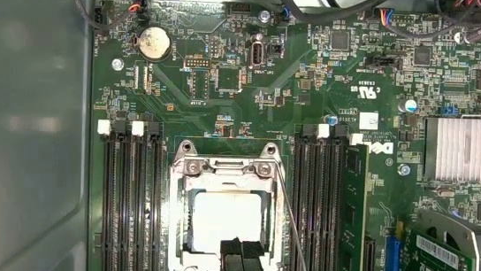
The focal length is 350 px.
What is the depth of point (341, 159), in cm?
23.5
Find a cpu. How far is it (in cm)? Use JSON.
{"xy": [227, 220], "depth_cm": 22.9}
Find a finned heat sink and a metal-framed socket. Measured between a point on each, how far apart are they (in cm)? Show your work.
Finned heat sink: pixel (461, 148), depth ≈ 23.3 cm
Metal-framed socket: pixel (182, 210), depth ≈ 23.1 cm
Offset in the image plane ≈ 19.2 cm
Depth offset = 23.3 - 23.1 = 0.2 cm
Distance = sqrt(offset in the image plane^2 + depth offset^2) = sqrt(19.2^2 + 0.2^2) = 19.2 cm
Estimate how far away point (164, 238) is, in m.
0.234
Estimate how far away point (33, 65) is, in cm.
15.4
